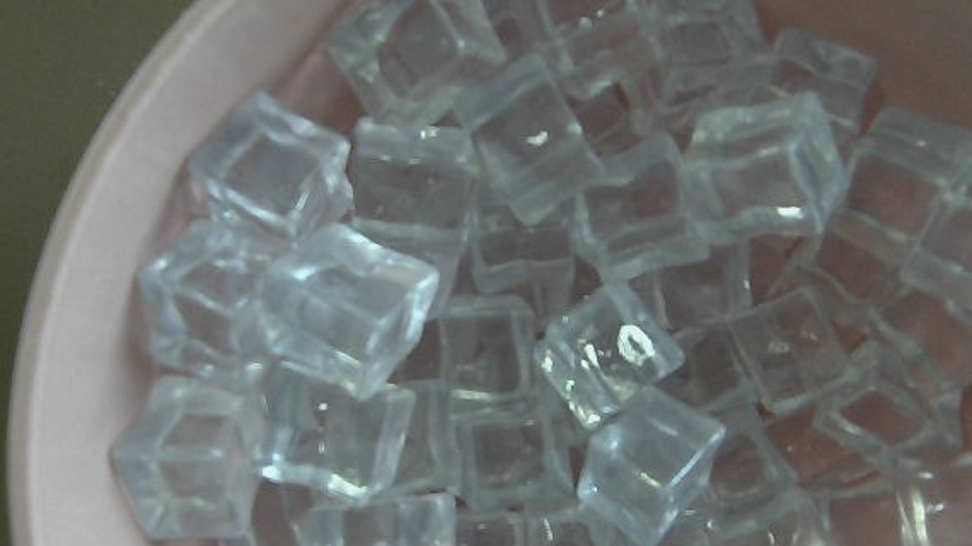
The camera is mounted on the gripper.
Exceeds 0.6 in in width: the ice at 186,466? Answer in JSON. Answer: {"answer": true}
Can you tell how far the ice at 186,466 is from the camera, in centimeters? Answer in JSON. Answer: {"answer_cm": 14.3}
